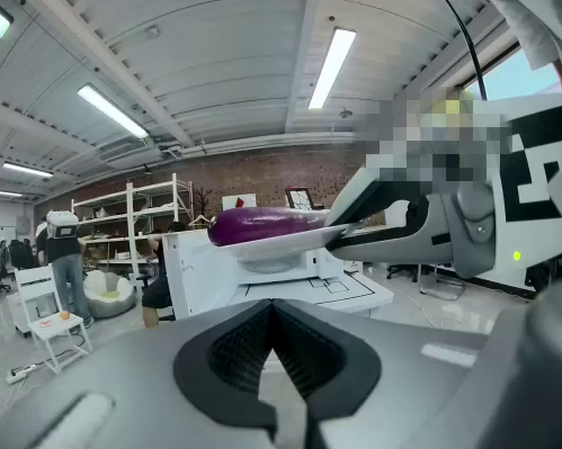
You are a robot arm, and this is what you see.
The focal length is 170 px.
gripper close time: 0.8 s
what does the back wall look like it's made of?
The back wall looks like brick.
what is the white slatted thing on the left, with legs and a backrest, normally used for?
Sitting on
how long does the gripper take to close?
The gripper takes 0.8 s to close.
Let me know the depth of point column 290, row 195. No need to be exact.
0.7 meters
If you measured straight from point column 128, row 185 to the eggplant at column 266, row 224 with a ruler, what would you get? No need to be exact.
3.5 meters
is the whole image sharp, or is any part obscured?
Mostly clear, with a pixelated patch upper right
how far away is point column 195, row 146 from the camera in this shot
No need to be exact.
2.8 meters
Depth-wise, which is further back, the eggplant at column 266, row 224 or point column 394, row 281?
point column 394, row 281
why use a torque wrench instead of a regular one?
It lets you tighten a fastener to a set torque so you don't over- or under-tighten it.
